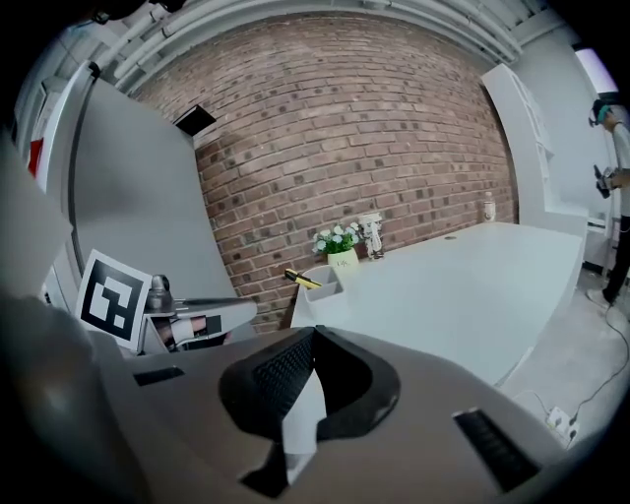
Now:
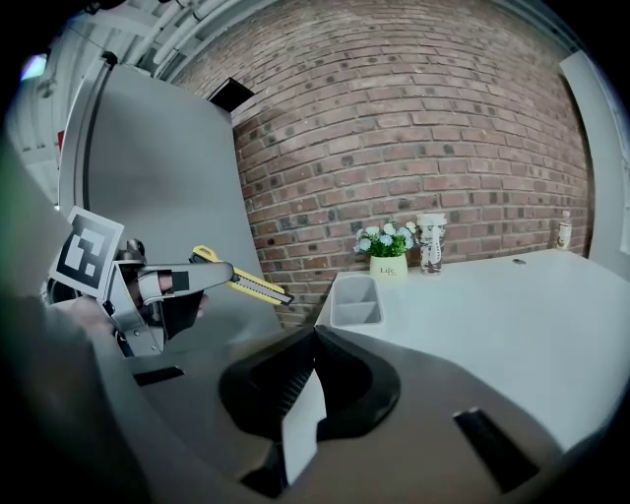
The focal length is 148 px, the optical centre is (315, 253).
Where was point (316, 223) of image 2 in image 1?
[277, 234]
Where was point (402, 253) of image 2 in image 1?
[351, 247]
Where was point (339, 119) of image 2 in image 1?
[290, 145]
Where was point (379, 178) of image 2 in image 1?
[326, 192]
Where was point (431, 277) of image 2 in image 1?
[378, 262]
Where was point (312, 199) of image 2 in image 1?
[272, 213]
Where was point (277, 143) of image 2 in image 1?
[236, 165]
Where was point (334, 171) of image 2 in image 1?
[288, 189]
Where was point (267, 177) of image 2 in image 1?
[229, 197]
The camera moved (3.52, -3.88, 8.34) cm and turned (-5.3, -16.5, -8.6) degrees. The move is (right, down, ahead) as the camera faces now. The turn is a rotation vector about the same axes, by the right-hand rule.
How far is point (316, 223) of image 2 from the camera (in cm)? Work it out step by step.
In image 1: (277, 234)
Lens distortion: small
Without the rotation = (277, 234) rotated by (5.3, 16.5, 8.6) degrees = (324, 218)
Disparity in x = 324 − 316 = 8 px, too small to triangulate
Depth by eye ≈ 54.8 cm
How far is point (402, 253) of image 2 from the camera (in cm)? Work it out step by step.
In image 1: (351, 247)
Lens distortion: too large to triangulate
Depth by eye ≈ 40.4 cm
